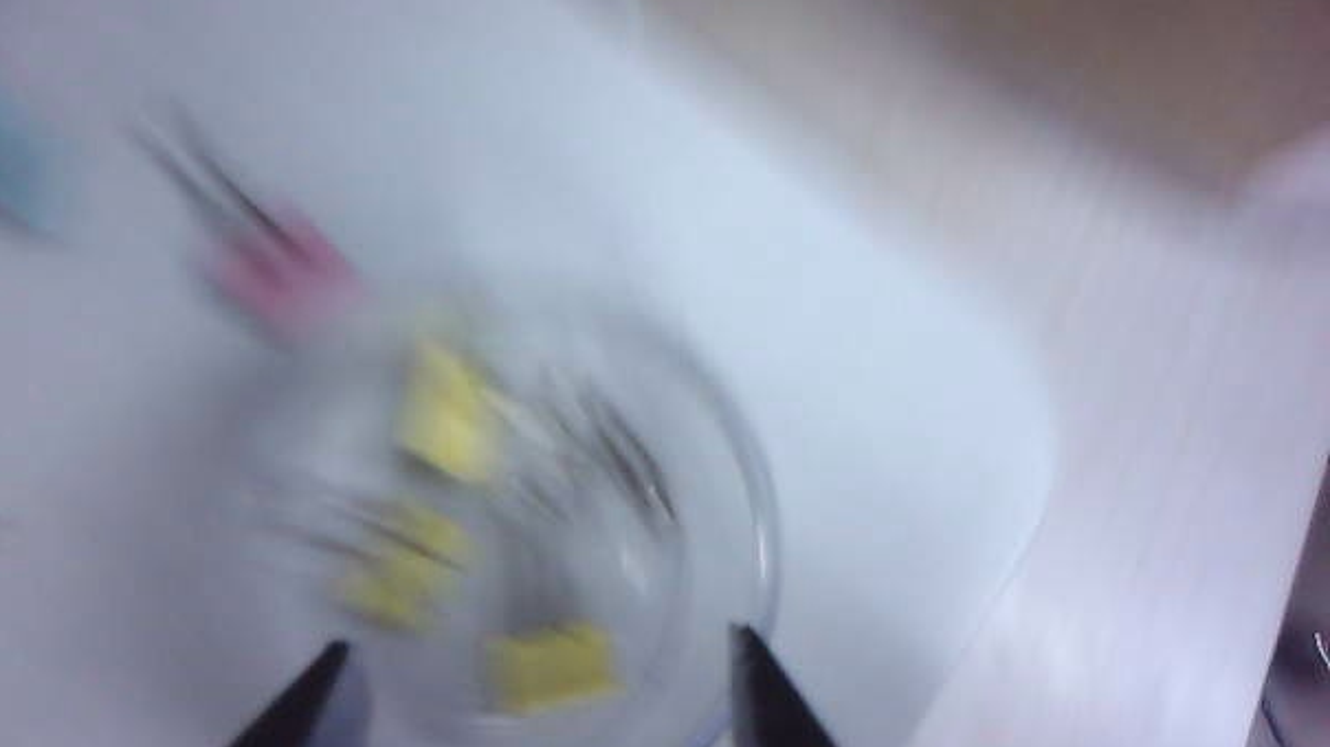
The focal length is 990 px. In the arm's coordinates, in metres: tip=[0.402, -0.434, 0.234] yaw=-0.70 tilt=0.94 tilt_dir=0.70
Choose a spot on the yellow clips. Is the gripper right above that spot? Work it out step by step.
Yellow clips: at (550, 669)
Going straight down, the gripper lands at: (448, 688)
Error right in the image: about 0.024 m
Error up in the image: about 0.004 m
Image right, in the arm's axes = (cos(yaw), sin(yaw)) = (cos(-0.70), sin(-0.70)) = (0.765, -0.644)
Image up, in the arm's axes = (-sin(yaw), cos(yaw)) = (0.644, 0.765)
Move = error right * image right + error up * image up = 0.024 * (0.765, -0.644) + 0.004 * (0.644, 0.765) = (0.021, -0.012) m
Target = tip + move = (0.402, -0.434) + (0.021, -0.012) = (0.423, -0.446) m
Distance to move = sqrt(0.021^2 + (-0.012)^2) = 0.024 m
Lined up (within 0.02 m)? 0.024 >= 0.02, so no
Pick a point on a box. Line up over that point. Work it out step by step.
Box: at (693, 462)
Going straight down, the gripper lands at: (448, 688)
Error right in the image: about 0.059 m
Error up in the image: about 0.056 m
Image right, in the arm's axes = (cos(yaw), sin(yaw)) = (cos(-0.70), sin(-0.70)) = (0.765, -0.644)
Image up, in the arm's axes = (-sin(yaw), cos(yaw)) = (0.644, 0.765)
Move = error right * image right + error up * image up = 0.059 * (0.765, -0.644) + 0.056 * (0.644, 0.765) = (0.081, 0.005) m
Target = tip + move = (0.402, -0.434) + (0.081, 0.005) = (0.483, -0.429) m
Distance to move = sqrt(0.081^2 + 0.005^2) = 0.081 m
Lined up already (within 0.02 m)? 0.081 >= 0.02, so no
